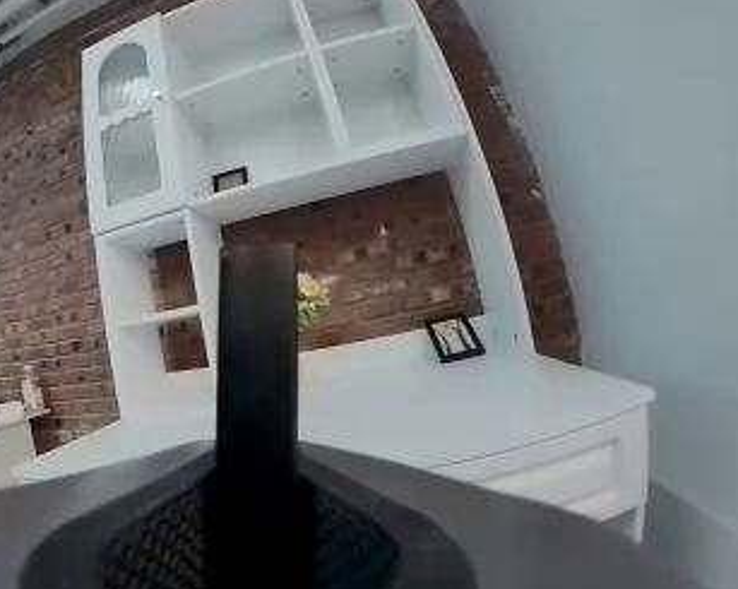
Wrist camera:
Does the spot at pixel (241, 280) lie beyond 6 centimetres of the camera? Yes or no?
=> yes
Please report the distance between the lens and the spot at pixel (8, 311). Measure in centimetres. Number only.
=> 100.6
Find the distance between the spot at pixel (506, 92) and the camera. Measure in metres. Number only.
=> 1.128
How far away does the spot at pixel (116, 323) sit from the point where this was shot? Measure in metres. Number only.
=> 0.764
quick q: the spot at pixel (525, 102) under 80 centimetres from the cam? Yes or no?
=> no
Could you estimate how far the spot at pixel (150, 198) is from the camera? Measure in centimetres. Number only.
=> 74.6
